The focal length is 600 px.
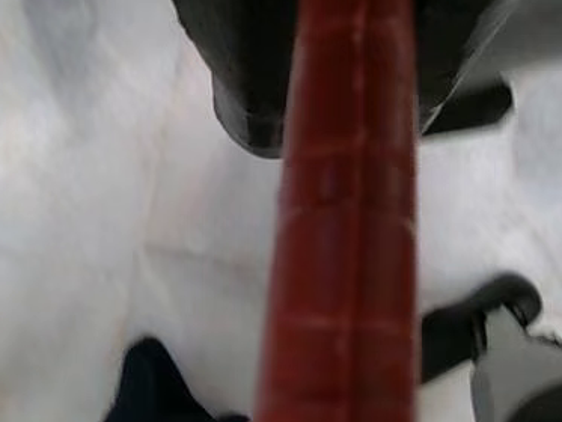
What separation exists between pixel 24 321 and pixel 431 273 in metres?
0.435

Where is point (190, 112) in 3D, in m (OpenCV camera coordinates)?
(-0.095, -0.105, 0.635)

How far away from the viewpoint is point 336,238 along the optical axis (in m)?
0.057

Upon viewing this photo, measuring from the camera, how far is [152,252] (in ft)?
2.109

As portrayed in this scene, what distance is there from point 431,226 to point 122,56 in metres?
0.371

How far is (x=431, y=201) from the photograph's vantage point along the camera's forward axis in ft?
2.094

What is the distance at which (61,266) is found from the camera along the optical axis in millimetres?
637

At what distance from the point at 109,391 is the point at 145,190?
0.220m

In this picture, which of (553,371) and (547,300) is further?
(547,300)

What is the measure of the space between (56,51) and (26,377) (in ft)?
1.136

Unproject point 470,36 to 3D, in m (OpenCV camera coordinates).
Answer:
(0.023, -0.021, 0.072)

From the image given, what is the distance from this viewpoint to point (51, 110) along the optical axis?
62.5cm

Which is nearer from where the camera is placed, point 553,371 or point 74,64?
point 553,371

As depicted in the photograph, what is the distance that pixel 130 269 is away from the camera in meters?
0.643

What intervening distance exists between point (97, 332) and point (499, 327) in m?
0.416

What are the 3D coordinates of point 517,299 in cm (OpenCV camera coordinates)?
(25.5, 9.4, 65.0)

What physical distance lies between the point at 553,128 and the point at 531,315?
20.1 centimetres

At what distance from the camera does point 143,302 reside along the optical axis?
64.6 centimetres

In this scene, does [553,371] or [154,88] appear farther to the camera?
[154,88]

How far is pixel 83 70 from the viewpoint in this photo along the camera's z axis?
2.054 feet

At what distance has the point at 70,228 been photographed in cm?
63.5
